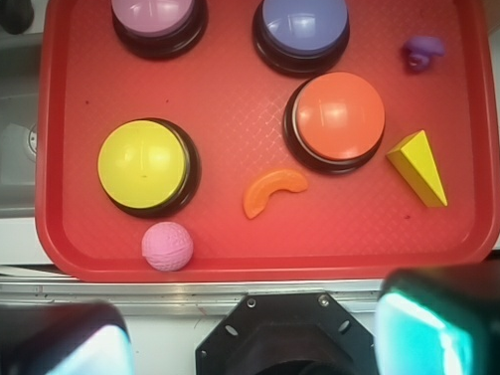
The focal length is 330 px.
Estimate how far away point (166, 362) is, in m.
0.28
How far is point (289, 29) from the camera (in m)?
0.27
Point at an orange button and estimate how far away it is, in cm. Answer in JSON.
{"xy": [337, 117], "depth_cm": 26.4}
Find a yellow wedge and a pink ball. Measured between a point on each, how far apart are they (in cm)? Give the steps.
Yellow wedge: at (417, 165), depth ≈ 26.7 cm
Pink ball: at (167, 246), depth ≈ 25.3 cm
Offset across the image ≈ 21.2 cm
Depth offset = 26.7 - 25.3 = 1.4 cm
Distance = √(offset across the image² + depth offset²) = √(21.2² + 1.4²) = 21.2 cm
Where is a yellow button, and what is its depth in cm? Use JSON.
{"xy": [144, 165], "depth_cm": 25.3}
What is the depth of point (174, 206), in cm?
27.4
